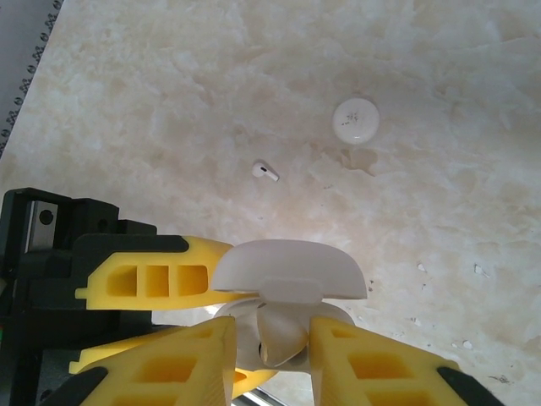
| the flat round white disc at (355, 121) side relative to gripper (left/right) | Right. |
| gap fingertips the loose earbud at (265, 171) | 30.0 centimeters. |
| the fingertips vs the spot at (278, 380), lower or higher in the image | Higher. |
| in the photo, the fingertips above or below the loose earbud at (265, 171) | Below. |
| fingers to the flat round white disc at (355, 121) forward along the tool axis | 28.2 centimeters. |
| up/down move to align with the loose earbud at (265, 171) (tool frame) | 5.8 centimeters down. |
